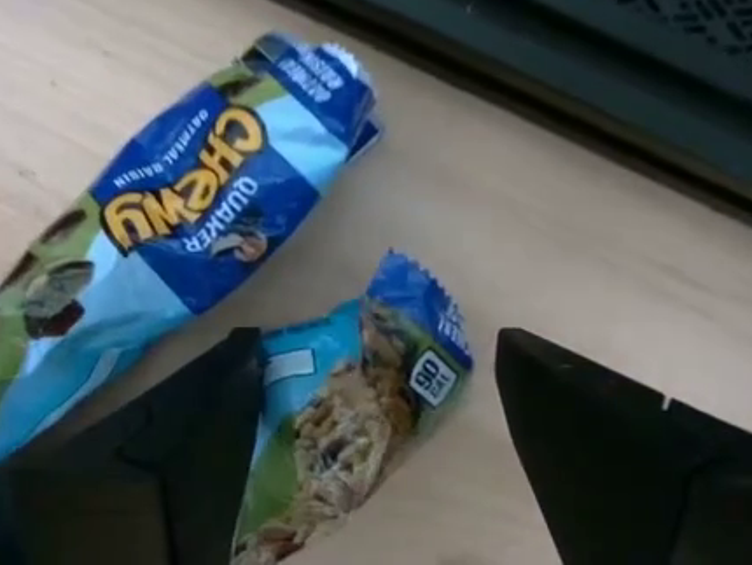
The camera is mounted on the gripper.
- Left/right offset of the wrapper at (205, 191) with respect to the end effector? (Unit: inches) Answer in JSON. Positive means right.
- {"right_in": -1.2}
